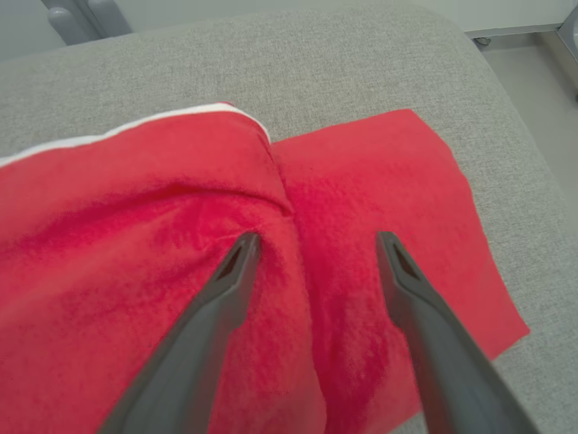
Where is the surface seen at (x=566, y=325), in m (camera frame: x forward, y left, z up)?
(0.135, -0.137, -0.053)

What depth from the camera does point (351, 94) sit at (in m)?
0.17

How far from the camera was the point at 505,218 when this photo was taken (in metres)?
0.15

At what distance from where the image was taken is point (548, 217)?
0.504 ft

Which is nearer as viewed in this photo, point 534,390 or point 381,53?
point 534,390

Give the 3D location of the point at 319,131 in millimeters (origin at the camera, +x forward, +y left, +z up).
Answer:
(158, -17, 45)

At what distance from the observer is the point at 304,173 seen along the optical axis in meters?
0.15

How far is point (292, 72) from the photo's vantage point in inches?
6.97

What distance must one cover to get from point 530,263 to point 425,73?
125 millimetres

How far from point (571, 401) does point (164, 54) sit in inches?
10.99

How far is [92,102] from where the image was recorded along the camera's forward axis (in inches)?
6.57

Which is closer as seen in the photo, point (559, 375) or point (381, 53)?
point (559, 375)

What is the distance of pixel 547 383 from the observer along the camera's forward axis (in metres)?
0.13

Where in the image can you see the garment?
[100, 241]

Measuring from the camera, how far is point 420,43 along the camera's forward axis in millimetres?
189

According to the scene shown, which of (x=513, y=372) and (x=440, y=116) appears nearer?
(x=513, y=372)

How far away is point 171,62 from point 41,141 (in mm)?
82
